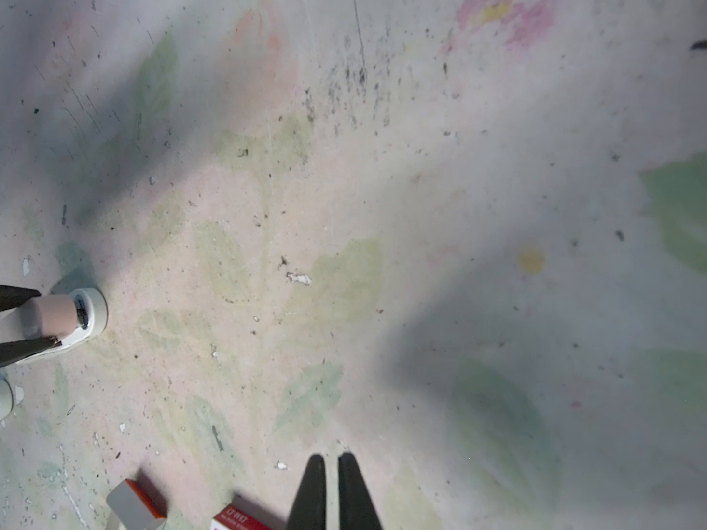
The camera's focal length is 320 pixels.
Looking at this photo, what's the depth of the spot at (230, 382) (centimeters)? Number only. 14.8
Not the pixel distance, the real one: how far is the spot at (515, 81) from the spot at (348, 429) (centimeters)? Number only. 12.5
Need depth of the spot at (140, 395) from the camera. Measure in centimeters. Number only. 17.2
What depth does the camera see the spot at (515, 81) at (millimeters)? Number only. 106
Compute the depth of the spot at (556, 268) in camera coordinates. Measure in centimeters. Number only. 10.2
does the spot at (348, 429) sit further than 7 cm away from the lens yes
